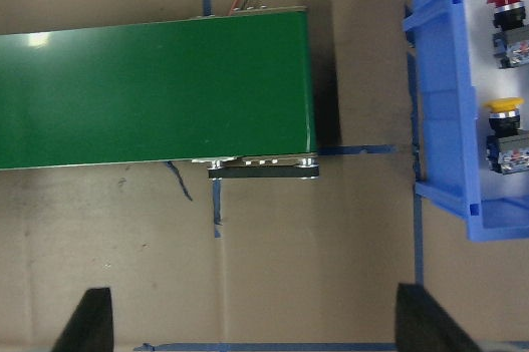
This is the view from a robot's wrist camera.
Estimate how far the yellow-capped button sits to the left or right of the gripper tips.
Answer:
right: 282 mm
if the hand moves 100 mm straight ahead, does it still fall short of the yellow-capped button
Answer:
yes
